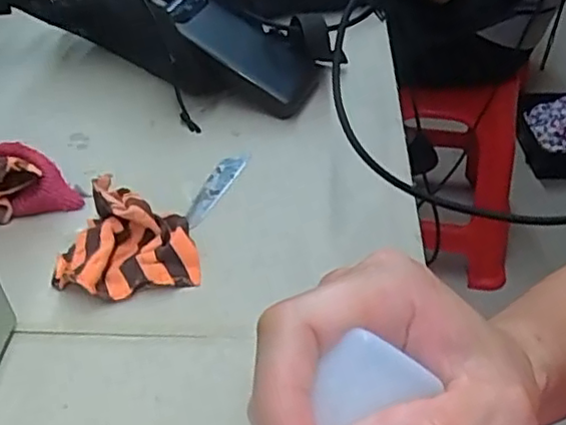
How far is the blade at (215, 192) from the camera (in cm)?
53.1
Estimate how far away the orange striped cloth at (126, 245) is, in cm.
46.2
